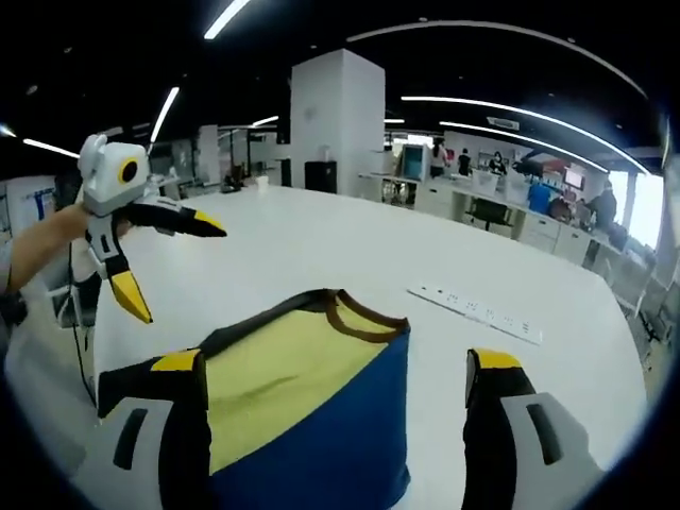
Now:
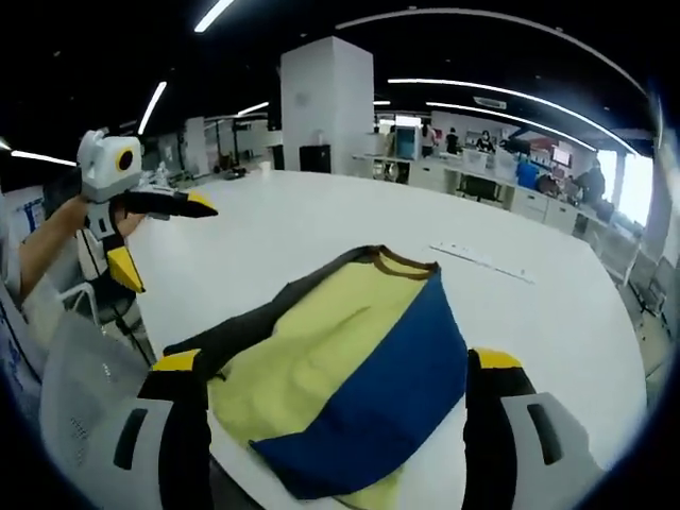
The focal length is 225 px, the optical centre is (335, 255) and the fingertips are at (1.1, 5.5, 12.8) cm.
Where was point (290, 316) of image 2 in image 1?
[208, 370]
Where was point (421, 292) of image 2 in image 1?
[374, 361]
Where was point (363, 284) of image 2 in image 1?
[307, 339]
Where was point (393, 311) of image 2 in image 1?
[332, 384]
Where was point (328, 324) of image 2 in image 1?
[246, 392]
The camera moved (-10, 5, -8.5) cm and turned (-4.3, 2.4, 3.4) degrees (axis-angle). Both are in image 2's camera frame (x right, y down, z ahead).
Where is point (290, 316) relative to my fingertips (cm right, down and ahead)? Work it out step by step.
Same point in image 1: (208, 370)
Lens distortion: too large to triangulate
Estimated depth ≈ 29.0 cm
Right of the camera ≈ -6.1 cm
Down from the camera ≈ 8.1 cm
From the fingertips = (right, down, depth) - fingertips = (-6.1, 8.1, 29.0) - (1.1, 5.5, 12.8) = (-7.2, 2.6, 16.2) cm
Between the fingers? no
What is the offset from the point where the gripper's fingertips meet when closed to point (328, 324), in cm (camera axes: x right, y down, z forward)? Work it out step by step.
Same point in image 1: (246, 392)
Lens distortion: too large to triangulate
Estimated depth ≈ 30.3 cm
Right of the camera ≈ -1.0 cm
Down from the camera ≈ 9.6 cm
From the fingertips = (right, down, depth) - fingertips = (-1.0, 9.6, 30.3) - (1.1, 5.5, 12.8) = (-2.1, 4.1, 17.5) cm
Between the fingers? no
